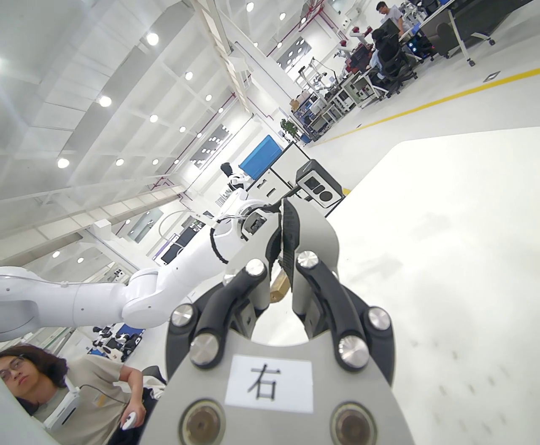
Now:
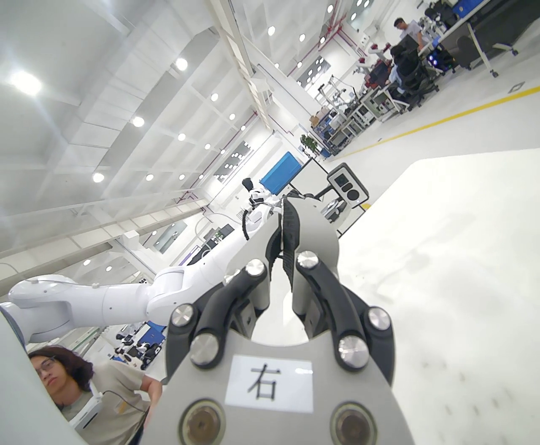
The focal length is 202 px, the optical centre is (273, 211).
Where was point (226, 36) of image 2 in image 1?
[201, 9]
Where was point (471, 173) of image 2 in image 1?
[454, 153]
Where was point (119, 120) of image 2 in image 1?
[84, 100]
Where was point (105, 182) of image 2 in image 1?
[70, 167]
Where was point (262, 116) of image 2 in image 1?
[240, 98]
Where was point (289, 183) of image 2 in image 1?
[270, 167]
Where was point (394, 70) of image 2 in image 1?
[375, 55]
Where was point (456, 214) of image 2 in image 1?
[440, 193]
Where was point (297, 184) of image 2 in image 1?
[277, 169]
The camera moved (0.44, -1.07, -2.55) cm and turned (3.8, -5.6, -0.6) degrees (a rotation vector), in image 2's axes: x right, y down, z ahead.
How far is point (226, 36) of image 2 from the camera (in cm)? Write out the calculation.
Same point in image 1: (201, 9)
Lens distortion: too large to triangulate
Depth by eye ≈ 352.5 cm
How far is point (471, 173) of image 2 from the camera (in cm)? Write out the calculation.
Same point in image 1: (454, 153)
Lens distortion: too large to triangulate
Depth by eye ≈ 35.8 cm
